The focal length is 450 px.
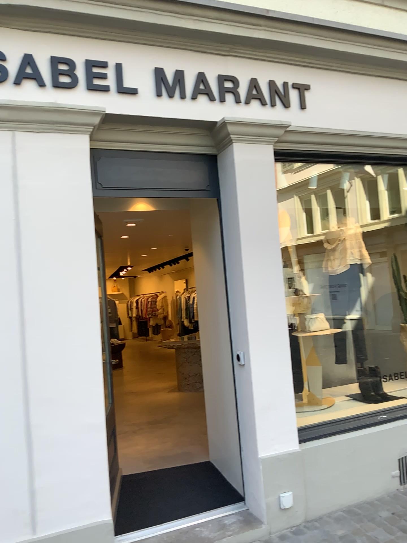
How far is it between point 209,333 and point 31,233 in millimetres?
1622

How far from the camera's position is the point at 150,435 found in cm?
476

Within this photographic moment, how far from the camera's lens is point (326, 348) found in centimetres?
398

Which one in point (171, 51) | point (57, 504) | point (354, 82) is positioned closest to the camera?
point (57, 504)

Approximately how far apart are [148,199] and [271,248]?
92cm

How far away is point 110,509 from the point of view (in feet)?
8.31

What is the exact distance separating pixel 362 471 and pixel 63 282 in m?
2.42

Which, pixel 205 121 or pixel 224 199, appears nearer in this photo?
pixel 205 121

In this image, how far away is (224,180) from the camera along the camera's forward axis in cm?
316

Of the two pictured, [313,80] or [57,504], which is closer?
[57,504]

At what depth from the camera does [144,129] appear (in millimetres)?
2943

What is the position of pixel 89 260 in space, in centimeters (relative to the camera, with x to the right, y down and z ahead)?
(-66, -5, 258)

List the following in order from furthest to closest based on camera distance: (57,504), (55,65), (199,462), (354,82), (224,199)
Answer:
(199,462) > (354,82) > (224,199) > (55,65) > (57,504)

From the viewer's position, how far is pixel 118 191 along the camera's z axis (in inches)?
117

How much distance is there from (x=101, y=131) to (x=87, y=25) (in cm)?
60

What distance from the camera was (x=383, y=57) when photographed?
335 centimetres

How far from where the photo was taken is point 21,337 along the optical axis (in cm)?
243

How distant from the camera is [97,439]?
2.54m

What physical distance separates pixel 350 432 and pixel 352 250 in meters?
1.56

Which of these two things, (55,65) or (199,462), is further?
(199,462)

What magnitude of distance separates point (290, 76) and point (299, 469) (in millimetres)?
2698

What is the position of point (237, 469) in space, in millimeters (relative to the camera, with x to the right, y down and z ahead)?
(232, 1395, 3168)

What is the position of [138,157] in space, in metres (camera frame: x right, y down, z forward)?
(-0.44, -0.75, 3.00)
